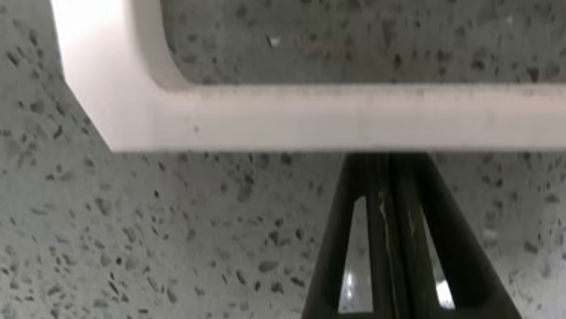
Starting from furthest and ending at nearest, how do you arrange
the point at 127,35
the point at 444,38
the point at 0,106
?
the point at 0,106
the point at 444,38
the point at 127,35

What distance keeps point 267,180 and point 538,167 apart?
0.070 metres

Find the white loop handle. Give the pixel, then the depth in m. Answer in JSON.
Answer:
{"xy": [445, 121], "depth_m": 0.091}

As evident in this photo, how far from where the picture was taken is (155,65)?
0.099 m

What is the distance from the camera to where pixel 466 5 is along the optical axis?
11.3 centimetres

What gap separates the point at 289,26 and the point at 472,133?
5.3 cm

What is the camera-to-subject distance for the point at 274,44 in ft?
0.401

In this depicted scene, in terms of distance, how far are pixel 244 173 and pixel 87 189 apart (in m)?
0.043

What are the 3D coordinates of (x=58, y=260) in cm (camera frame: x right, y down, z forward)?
(-6.2, 2.8, 14.3)

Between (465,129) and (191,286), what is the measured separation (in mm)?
88

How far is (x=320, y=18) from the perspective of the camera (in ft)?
0.391

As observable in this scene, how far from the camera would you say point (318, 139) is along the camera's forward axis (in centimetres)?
9.5

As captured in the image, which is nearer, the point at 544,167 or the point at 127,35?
the point at 127,35

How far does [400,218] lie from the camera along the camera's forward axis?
0.321 ft

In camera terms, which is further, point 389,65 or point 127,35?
point 389,65

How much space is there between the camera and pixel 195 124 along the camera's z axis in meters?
0.096

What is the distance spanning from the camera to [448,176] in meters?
0.122

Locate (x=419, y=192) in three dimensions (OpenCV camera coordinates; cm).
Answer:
(3.0, 0.7, 10.4)
